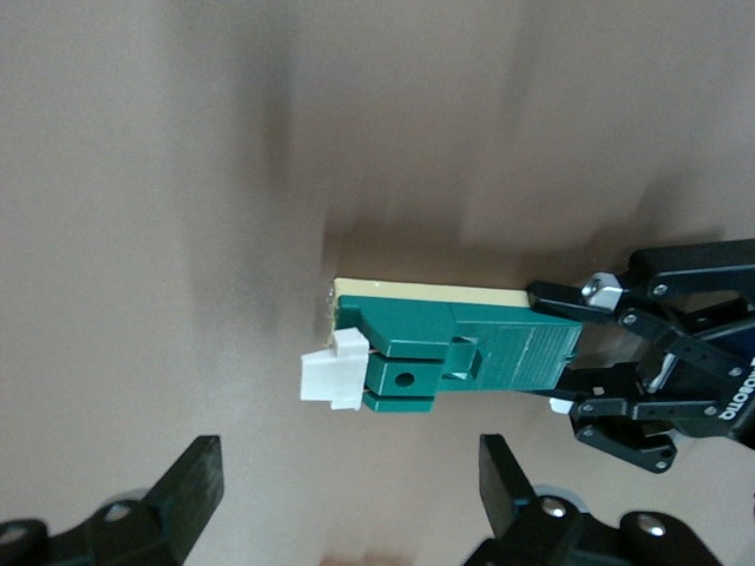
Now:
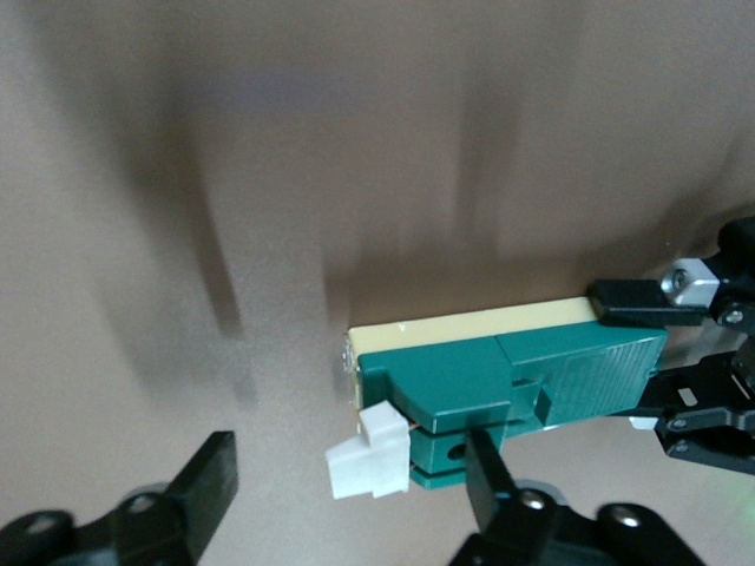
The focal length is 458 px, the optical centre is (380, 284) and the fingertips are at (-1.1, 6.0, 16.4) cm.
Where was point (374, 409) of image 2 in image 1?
[345, 331]
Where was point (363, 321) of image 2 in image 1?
[348, 274]
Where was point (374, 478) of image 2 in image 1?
[335, 388]
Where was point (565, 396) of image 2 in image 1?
[496, 363]
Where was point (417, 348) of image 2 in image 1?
[385, 299]
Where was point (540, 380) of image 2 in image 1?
[477, 341]
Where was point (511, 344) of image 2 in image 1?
[459, 309]
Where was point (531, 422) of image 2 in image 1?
[467, 381]
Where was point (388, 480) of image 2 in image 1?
[345, 394]
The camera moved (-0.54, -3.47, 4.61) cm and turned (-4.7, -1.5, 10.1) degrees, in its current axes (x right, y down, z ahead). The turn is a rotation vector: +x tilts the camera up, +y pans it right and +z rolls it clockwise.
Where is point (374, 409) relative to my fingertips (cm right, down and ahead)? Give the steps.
Match in image 1: (345, 331)
Lens distortion: small
Corrected for the turn = (345, 331) rotated by (4.7, 1.5, -10.1) degrees = (363, 298)
Parallax in y = 298 - 409 = -111 px
Pixels from centre = 298 - 284 = 14 px
Depth = (focal length * move down - pixels from centre * move ahead) / parallax = (458 * (-3.47) - 14 * 4.61) / (-111) = (-1589.26 - 64.54) / (-111) = -1653.8 / (-111) = 14.9 cm
Right of the camera = (x - centre x) * depth / focal length = (374 - 380) * 14.9 / 458 = -0.2 cm
Down from the camera = (y - centre y) * depth / focal length = (409 - 284) * 14.9 / 458 = 4.1 cm
From the fingertips = (right, down, depth) - fingertips = (-0.2, 4.1, 14.9) - (-1.1, 6.0, 16.4) = (0.9, -1.9, -1.5) cm
Between the fingers? no
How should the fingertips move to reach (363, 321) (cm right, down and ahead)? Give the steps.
Match in image 1: (348, 274)
Lens distortion: small
Corrected for the turn = (348, 274) rotated by (4.7, 1.5, -10.1) degrees = (355, 241)
Parallax in y = 241 - 321 = -80 px
Pixels from centre = 241 - 284 = -43 px
Depth = (focal length * move down - pixels from centre * move ahead) / parallax = (458 * (-3.47) - (-43) * 4.61) / (-80) = (-1589.26 - (-198.23)) / (-80) = -1391.03 / (-80) = 17.4 cm
Right of the camera = (x - centre x) * depth / focal length = (363 - 380) * 17.4 / 458 = -0.6 cm
Down from the camera = (y - centre y) * depth / focal length = (321 - 284) * 17.4 / 458 = 1.4 cm
From the fingertips = (right, down, depth) - fingertips = (-0.6, 1.4, 17.4) - (-1.1, 6.0, 16.4) = (0.5, -4.6, 1.0) cm
Between the fingers? no
